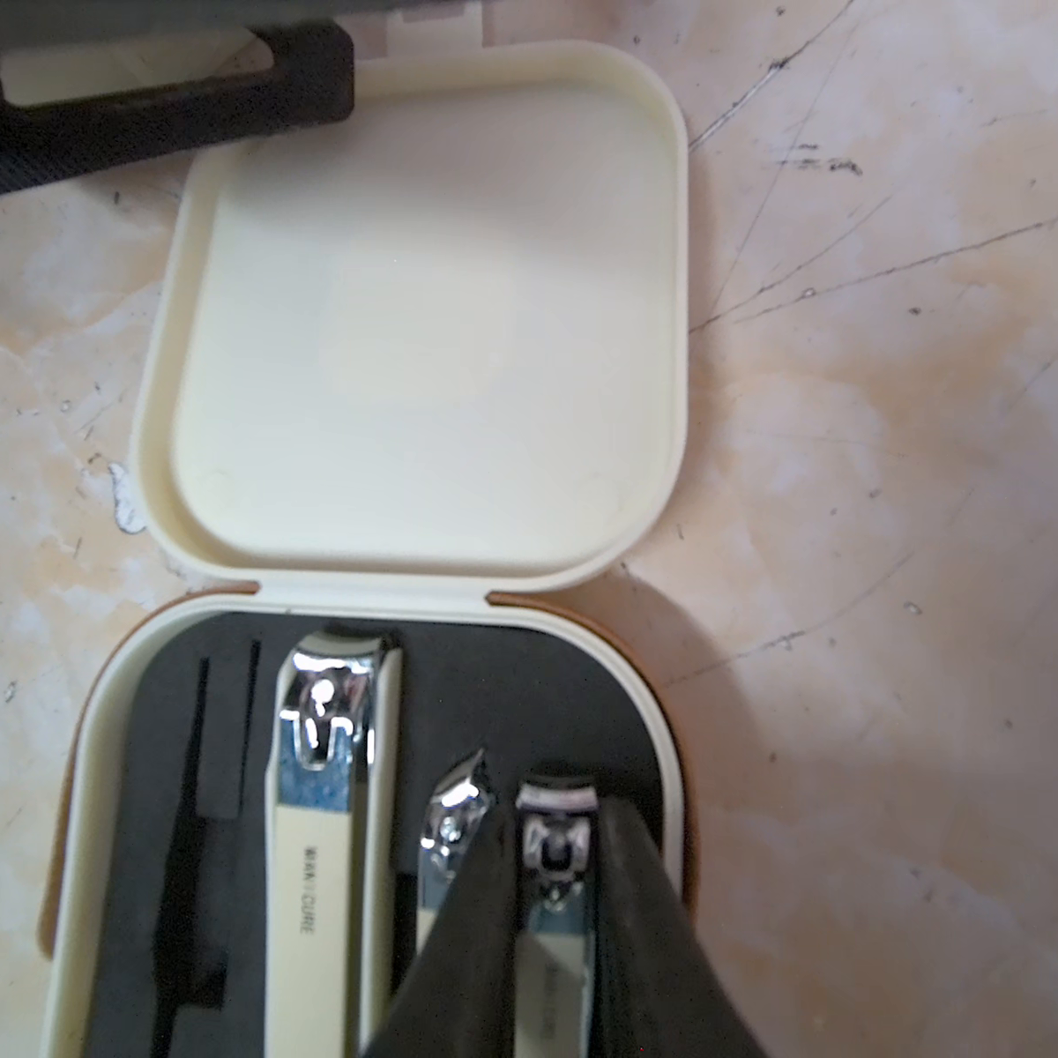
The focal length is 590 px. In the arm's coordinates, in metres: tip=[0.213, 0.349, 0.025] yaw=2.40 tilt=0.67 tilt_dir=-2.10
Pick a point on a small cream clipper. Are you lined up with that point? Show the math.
Small cream clipper: pixel (555, 880)
Going straight down, the gripper lands at: (547, 862)
Gap right in the picture: about 0.003 m
Gap up in the picture: about 0.000 m
Picture right, in the arm's axes = (cos(yaw), sin(yaw)) = (cos(2.40), sin(2.40)) = (-0.737, 0.675)
Picture up, in the arm's axes = (-sin(yaw), cos(yaw)) = (-0.675, -0.737)
Move = gap right * picture right + gap up * picture up = 0.003 * (-0.737, 0.675) + 0.000 * (-0.675, -0.737) = (-0.002, 0.002) m
Target = tip + move = (0.213, 0.349) + (-0.002, 0.002) = (0.211, 0.351) m
Distance to move = sqrt((-0.002)^2 + 0.002^2) = 0.003 m
Lined up (within 0.02 m)? 0.003 < 0.02, so yes
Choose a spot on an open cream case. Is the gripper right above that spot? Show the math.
Open cream case: pixel (421, 322)
Going straight down, the gripper lands at: (547, 862)
Gap right in the picture: about -0.028 m
Gap up in the picture: about 0.095 m
Picture right, in the arm's axes = (cos(yaw), sin(yaw)) = (cos(2.40), sin(2.40)) = (-0.737, 0.675)
Picture up, in the arm's axes = (-sin(yaw), cos(yaw)) = (-0.675, -0.737)
Move = gap right * picture right + gap up * picture up = -0.028 * (-0.737, 0.675) + 0.095 * (-0.675, -0.737) = (-0.043, -0.089) m
Target = tip + move = (0.213, 0.349) + (-0.043, -0.089) = (0.170, 0.260) m
Distance to move = sqrt((-0.043)^2 + (-0.089)^2) = 0.099 m
Lined up (within 0.02 m)? 0.099 >= 0.02, so no
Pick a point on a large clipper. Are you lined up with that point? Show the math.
Large clipper: pixel (331, 823)
Going straight down, the gripper lands at: (547, 862)
Gap right in the picture: about -0.039 m
Gap up in the picture: about 0.002 m
Picture right, in the arm's axes = (cos(yaw), sin(yaw)) = (cos(2.40), sin(2.40)) = (-0.737, 0.675)
Picture up, in the arm's axes = (-sin(yaw), cos(yaw)) = (-0.675, -0.737)
Move = gap right * picture right + gap up * picture up = -0.039 * (-0.737, 0.675) + 0.002 * (-0.675, -0.737) = (0.027, -0.028) m
Target = tip + move = (0.213, 0.349) + (0.027, -0.028) = (0.240, 0.321) m
Distance to move = sqrt(0.027^2 + (-0.028)^2) = 0.039 m
Lined up (within 0.02 m)? 0.039 >= 0.02, so no
